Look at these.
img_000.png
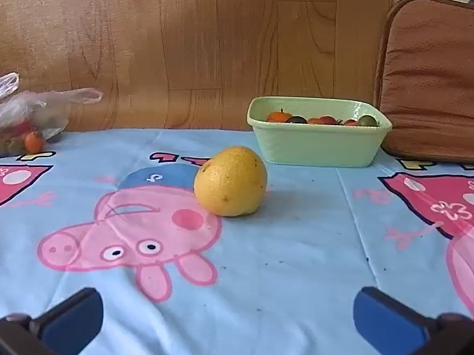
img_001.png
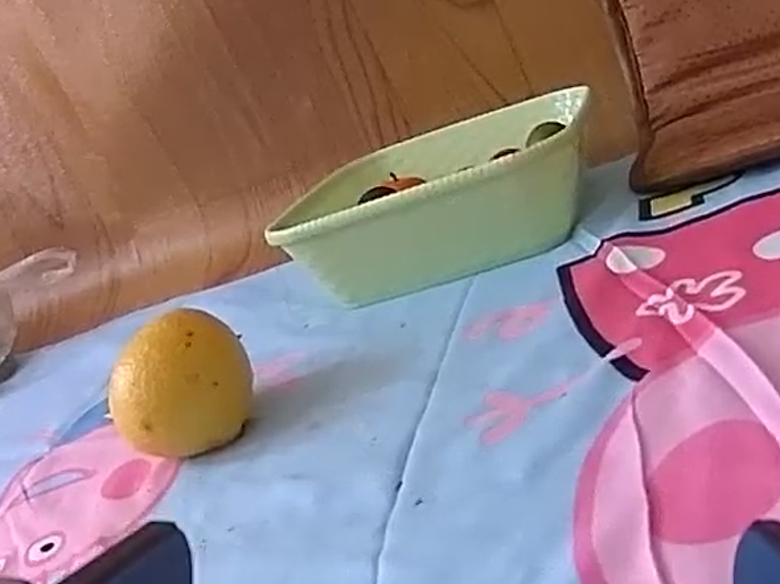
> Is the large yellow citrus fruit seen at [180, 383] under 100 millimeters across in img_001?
yes
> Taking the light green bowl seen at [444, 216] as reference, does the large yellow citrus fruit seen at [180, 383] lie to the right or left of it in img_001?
left
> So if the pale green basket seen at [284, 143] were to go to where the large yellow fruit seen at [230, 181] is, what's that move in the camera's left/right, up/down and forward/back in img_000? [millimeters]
left 59 millimeters, down 48 millimeters, back 112 millimeters
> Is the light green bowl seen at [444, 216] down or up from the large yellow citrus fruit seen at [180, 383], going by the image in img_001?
up
